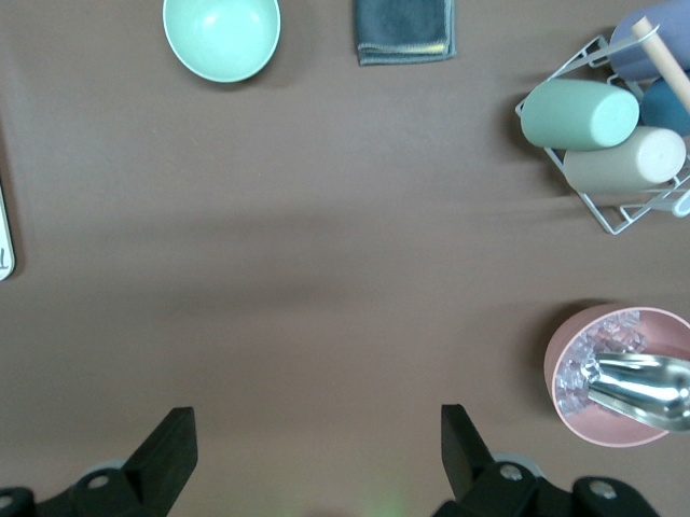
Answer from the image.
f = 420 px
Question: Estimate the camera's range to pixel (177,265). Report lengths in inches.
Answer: 23.4 in

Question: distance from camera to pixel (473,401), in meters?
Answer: 0.636 m

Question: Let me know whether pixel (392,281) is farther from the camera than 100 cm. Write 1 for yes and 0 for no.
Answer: 0

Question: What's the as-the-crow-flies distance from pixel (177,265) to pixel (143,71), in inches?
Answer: 10.3 in

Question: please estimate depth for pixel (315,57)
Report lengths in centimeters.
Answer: 53.3 cm

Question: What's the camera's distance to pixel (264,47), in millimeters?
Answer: 509 mm

